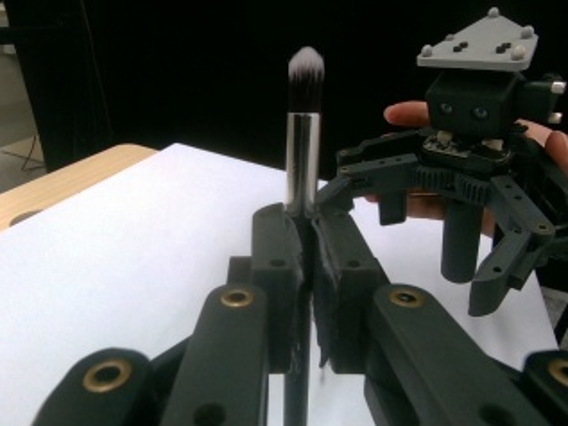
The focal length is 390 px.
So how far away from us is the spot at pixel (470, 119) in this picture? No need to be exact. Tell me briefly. Seen from the camera, the spot at pixel (470, 119) lies at a depth of 22 centimetres.
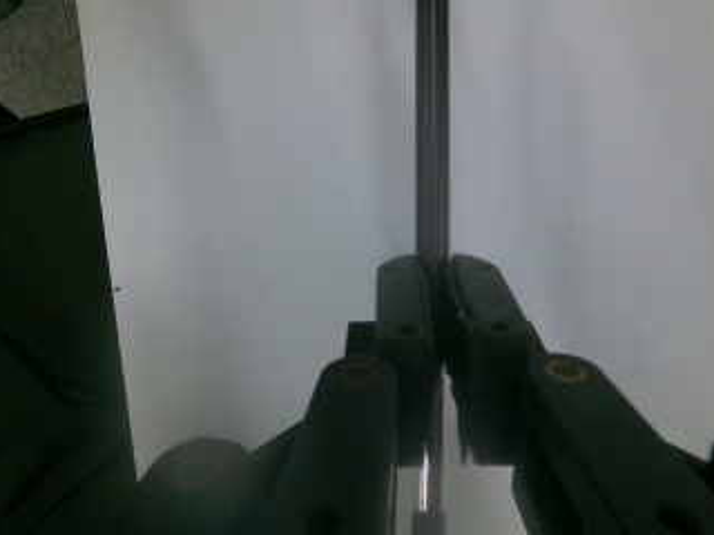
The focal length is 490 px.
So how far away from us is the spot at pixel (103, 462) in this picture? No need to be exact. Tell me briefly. Seen from the camera, the spot at pixel (103, 462) lies at a depth of 31 centimetres.
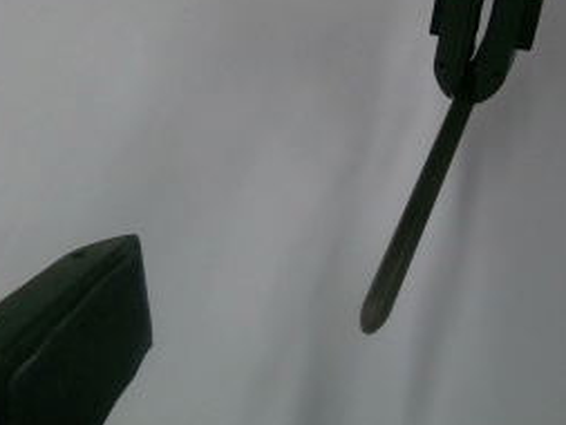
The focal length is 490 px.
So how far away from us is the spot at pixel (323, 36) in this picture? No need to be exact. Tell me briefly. Seen from the camera, the spot at pixel (323, 36) lies at a depth of 27 centimetres.
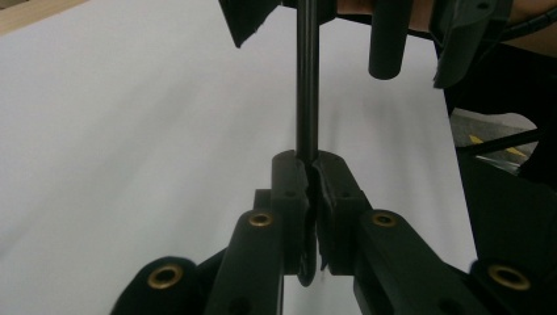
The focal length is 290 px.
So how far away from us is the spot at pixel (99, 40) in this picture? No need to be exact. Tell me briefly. Seen from the camera, the spot at pixel (99, 40) lies at a depth of 34 centimetres.
